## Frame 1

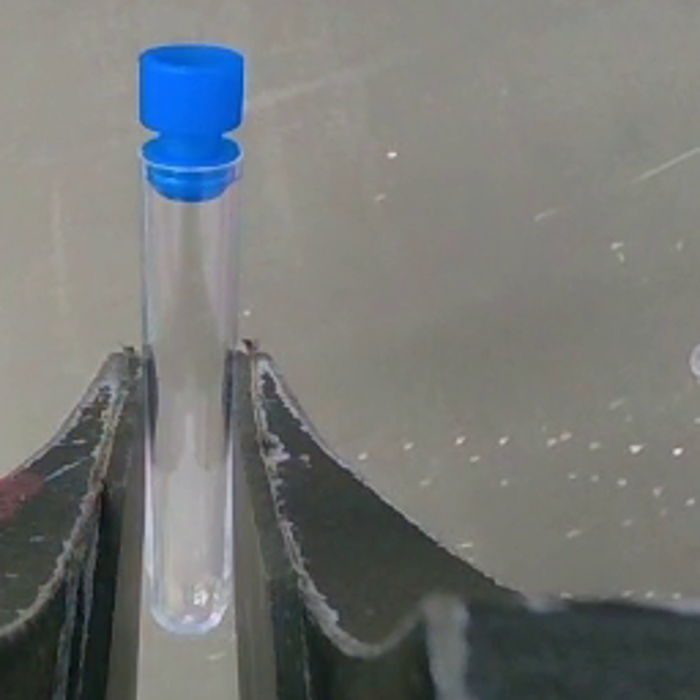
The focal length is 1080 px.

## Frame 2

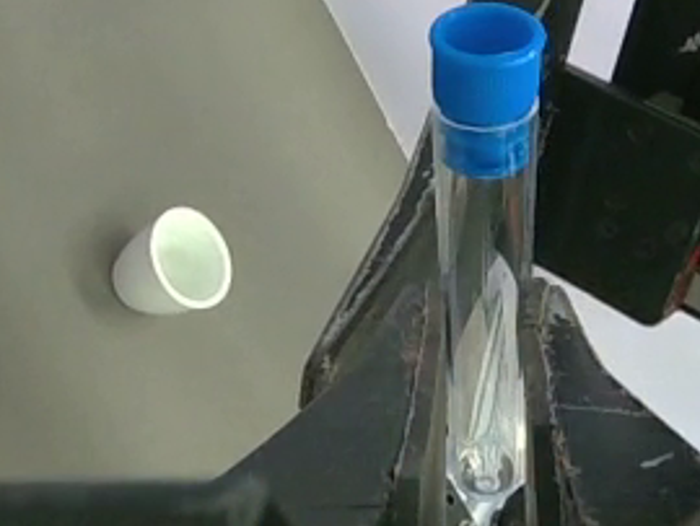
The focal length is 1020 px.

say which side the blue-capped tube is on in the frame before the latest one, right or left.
left

